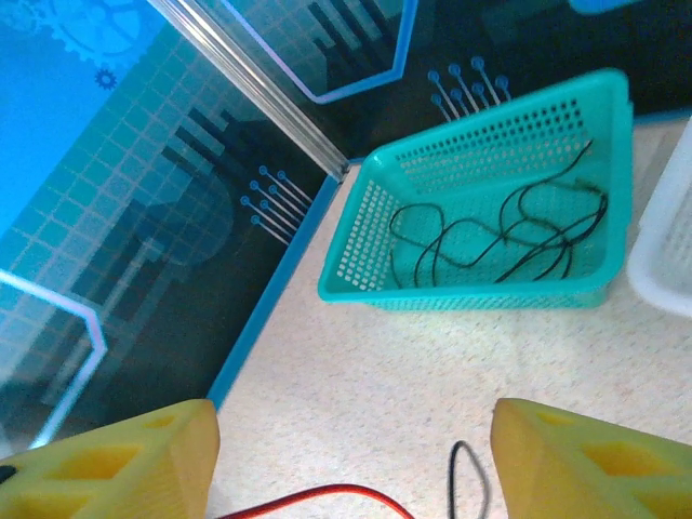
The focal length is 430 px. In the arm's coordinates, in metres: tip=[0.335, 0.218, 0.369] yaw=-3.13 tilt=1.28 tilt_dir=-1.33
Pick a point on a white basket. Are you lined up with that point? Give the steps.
White basket: pixel (660, 265)
Where the gripper would land if it went straight down: below the image
Error right in the image ≈ 0.096 m
Error up in the image ≈ 0.176 m
Image right, in the arm's axes = (cos(yaw), sin(yaw)) = (cos(-3.13), sin(-3.13)) = (-1.000, -0.012)
Image up, in the arm's axes = (-sin(yaw), cos(yaw)) = (0.012, -1.000)
Move = error right × image right + error up × image up = 0.096 × (-1.000, -0.012) + 0.176 × (0.012, -1.000) = (-0.094, -0.177) m
New position = tip + move = (0.335, 0.218) + (-0.094, -0.177) = (0.241, 0.041) m
Length of the move = √((-0.094)² + (-0.177)²) = 0.200 m
Lined up (within 0.02 m)? 0.200 ≥ 0.02, so no
